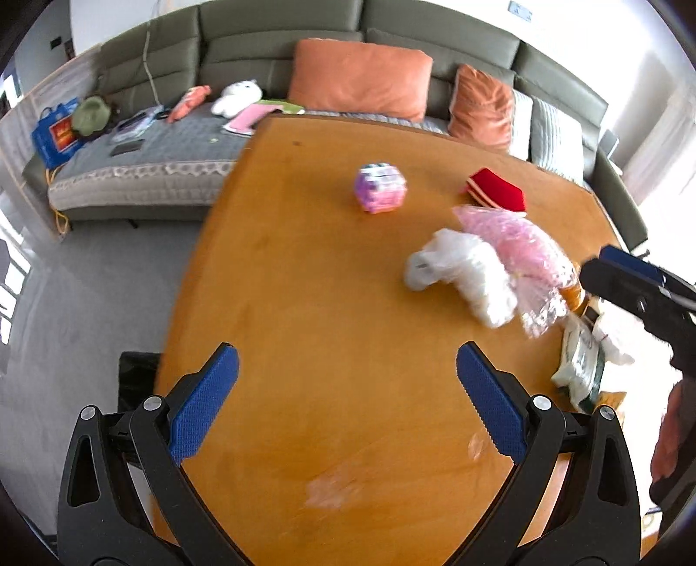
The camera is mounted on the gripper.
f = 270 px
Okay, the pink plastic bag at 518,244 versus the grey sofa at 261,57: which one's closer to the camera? pink plastic bag
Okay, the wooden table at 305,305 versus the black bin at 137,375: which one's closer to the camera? wooden table
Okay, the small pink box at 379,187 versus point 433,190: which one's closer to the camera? small pink box at 379,187
